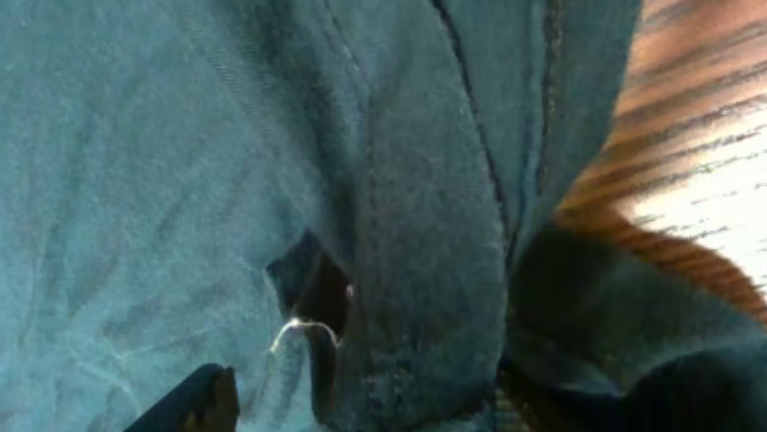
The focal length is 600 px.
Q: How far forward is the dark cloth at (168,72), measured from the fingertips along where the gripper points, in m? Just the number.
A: 0.039
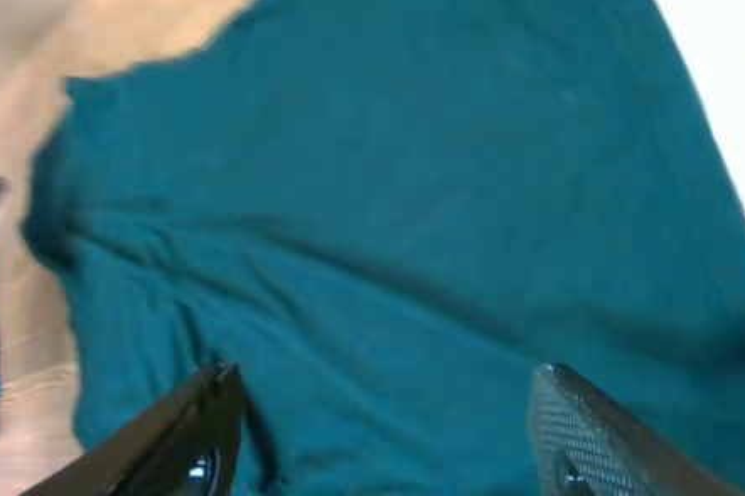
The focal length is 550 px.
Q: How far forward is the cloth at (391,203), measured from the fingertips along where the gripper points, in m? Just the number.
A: 0.235
